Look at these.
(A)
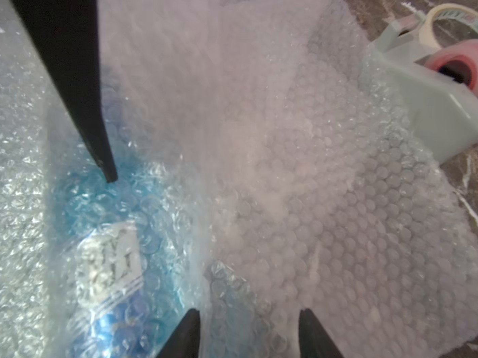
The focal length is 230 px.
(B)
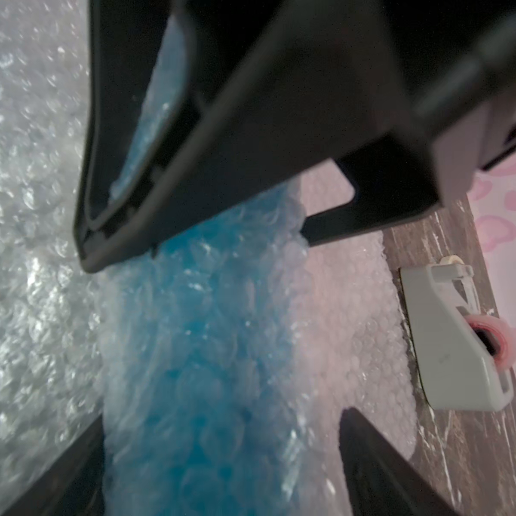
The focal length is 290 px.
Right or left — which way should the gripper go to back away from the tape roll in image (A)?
Left
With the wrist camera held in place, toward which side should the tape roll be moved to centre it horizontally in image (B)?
Left
